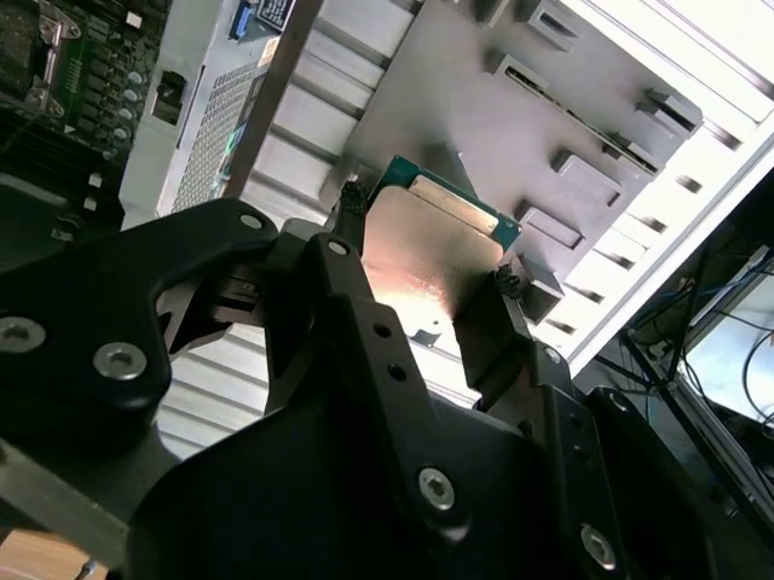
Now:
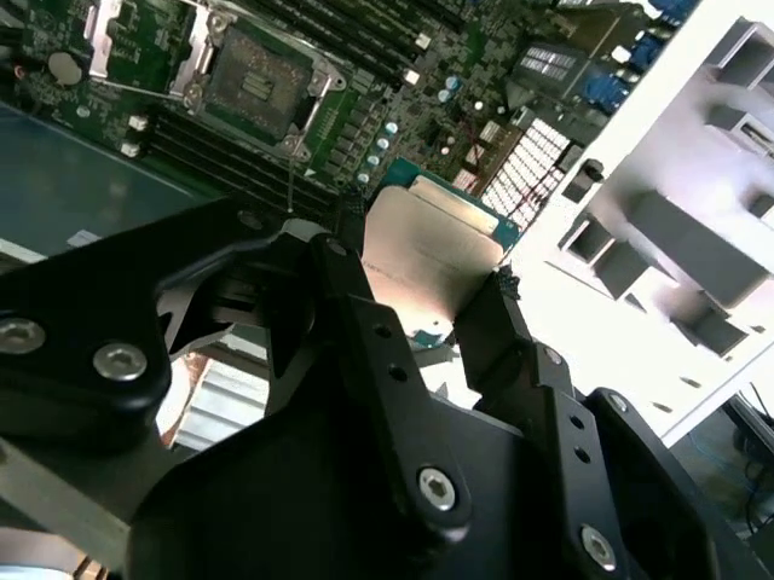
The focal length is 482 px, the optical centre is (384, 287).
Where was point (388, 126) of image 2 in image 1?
[131, 76]
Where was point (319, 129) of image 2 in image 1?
[67, 82]
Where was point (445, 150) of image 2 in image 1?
hidden
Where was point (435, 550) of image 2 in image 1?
on the gripper
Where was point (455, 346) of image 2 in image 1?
hidden
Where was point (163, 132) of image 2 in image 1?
out of view
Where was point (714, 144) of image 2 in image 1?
[496, 93]
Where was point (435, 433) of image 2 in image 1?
on the gripper
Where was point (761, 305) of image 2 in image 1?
[590, 269]
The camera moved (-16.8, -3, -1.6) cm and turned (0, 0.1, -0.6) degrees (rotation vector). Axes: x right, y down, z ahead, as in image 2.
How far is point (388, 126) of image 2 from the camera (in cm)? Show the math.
Match in image 1: (131, 76)
Lens distortion: small
Without the rotation = (131, 76) rotated by (0, -0.1, 0.6) degrees = (132, 73)
Parallax in x = 132 - 388 = -256 px
Pixels from centre = 132 - 384 = -252 px
Depth = (focal length × move right - pixels from centre × move ahead) / parallax = (482 × (-16.8) - (-252) × (-1.6)) / (-256) = (-8097.6 - 403.2) / (-256) = -8500.8 / (-256) = 33.2 cm
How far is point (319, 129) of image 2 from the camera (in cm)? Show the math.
Match in image 1: (67, 82)
Lens distortion: small
Without the rotation = (67, 82) rotated by (0, -0.1, 0.6) degrees = (68, 78)
Parallax in x = 68 - 319 = -251 px
Pixels from centre = 68 - 384 = -316 px
Depth = (focal length × move right - pixels from centre × move ahead) / parallax = (482 × (-16.8) - (-316) × (-1.6)) / (-251) = (-8097.6 - 505.6) / (-251) = -8603.2 / (-251) = 34.3 cm
